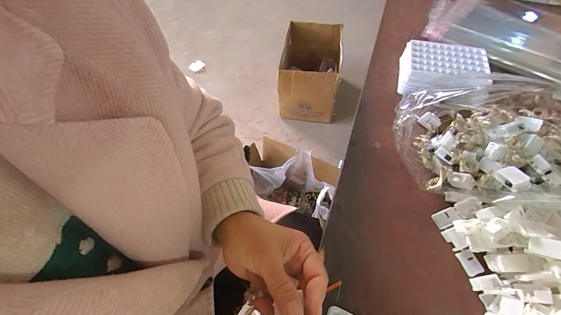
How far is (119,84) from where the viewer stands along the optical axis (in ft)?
0.649

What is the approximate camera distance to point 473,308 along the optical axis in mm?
277

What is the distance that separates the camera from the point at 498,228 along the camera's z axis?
26.8cm

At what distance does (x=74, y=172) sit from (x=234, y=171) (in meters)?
0.172

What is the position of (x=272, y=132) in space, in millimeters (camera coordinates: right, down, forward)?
(-42, -129, 1286)

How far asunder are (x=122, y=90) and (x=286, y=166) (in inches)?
25.55

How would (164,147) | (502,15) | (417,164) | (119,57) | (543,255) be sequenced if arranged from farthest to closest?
(502,15)
(417,164)
(543,255)
(164,147)
(119,57)

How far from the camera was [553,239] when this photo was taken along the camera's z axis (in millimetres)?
257

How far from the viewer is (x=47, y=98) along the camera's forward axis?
0.150 m

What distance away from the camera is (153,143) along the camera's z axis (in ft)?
0.708

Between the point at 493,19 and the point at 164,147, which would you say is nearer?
the point at 164,147

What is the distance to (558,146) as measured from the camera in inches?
11.43

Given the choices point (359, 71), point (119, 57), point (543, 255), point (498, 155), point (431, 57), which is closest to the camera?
point (119, 57)

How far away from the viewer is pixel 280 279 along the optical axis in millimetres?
216

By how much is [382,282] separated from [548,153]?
9.90 inches

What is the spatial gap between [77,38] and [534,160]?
45.5cm

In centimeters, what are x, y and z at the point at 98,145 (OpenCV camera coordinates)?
(-13.0, -0.8, 17.6)

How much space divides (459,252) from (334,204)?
0.158 meters

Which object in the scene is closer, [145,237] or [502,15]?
[145,237]

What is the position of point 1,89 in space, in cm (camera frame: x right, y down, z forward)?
(-14.3, -3.5, 12.6)

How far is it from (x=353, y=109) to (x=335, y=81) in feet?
1.938

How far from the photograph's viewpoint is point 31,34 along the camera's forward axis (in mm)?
156

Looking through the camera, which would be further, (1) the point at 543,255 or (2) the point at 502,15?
(2) the point at 502,15
